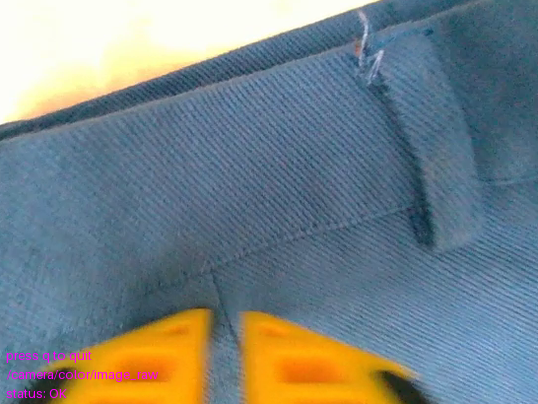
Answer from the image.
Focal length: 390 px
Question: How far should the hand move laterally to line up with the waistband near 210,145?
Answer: 4 millimeters left

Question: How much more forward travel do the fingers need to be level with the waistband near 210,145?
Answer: 15 millimeters

